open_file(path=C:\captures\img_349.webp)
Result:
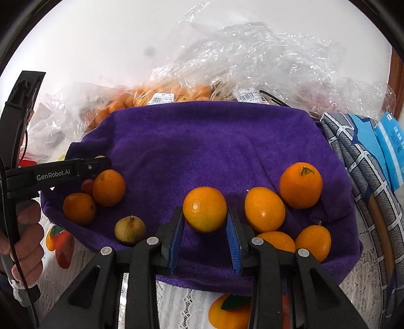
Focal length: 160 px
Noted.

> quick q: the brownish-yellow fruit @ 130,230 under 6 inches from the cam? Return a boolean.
true
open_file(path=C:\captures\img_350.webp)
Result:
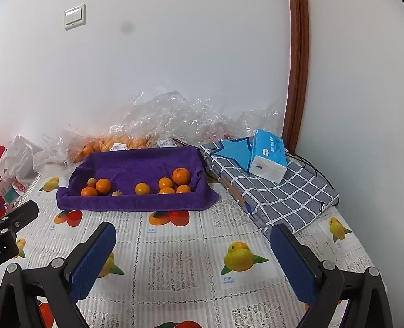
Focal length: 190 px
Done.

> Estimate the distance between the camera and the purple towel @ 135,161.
21.0 inches
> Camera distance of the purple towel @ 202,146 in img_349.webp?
7.7 inches
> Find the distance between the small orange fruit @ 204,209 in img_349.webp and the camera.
4.1 inches
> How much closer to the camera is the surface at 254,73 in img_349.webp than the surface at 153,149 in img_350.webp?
12.0 inches
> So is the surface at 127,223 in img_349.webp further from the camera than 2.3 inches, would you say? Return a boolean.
true
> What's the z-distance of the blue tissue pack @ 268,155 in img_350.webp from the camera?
17.0 inches
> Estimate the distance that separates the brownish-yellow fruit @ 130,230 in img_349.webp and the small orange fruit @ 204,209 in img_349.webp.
2.5 inches
